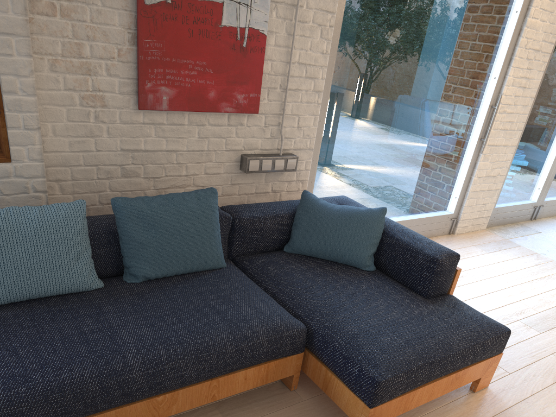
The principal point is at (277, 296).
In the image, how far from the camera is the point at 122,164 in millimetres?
2616

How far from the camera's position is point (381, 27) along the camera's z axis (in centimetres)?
325

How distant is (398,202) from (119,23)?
2729 mm

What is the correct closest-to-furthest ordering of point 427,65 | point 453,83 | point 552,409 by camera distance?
point 552,409, point 427,65, point 453,83

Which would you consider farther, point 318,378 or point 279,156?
point 279,156

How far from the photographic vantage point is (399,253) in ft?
8.93

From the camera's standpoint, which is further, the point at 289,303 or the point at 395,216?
the point at 395,216

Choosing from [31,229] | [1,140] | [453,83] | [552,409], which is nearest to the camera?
[31,229]

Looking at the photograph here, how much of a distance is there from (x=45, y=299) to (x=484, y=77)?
3.93 metres

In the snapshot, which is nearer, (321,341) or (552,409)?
(321,341)

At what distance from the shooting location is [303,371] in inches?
93.5

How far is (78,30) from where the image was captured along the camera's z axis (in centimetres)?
221

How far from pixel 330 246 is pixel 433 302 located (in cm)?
65

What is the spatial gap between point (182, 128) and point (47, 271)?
3.88 ft

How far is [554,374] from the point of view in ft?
9.35

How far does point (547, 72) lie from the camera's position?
14.9 feet

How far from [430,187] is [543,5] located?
1.66 m

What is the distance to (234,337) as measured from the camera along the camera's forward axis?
2048 millimetres

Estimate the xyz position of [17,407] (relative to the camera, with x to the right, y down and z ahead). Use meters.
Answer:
(-0.87, 0.37, 1.58)

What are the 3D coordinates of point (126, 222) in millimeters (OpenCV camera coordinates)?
(-703, -343, 2201)

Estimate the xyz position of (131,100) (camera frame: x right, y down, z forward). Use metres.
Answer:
(-0.77, -1.03, 2.48)

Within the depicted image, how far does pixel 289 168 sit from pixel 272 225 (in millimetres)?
558

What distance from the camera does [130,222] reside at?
2.21 m
